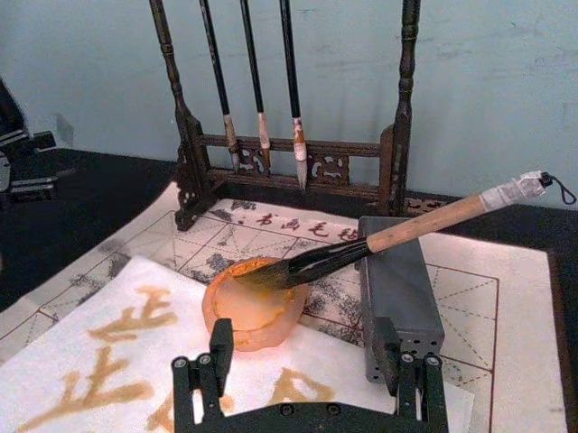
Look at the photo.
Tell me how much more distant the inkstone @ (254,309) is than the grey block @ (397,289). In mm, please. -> 64mm
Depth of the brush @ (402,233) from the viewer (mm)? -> 246mm
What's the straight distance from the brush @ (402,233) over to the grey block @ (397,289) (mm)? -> 38mm
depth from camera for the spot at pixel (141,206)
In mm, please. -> 527mm
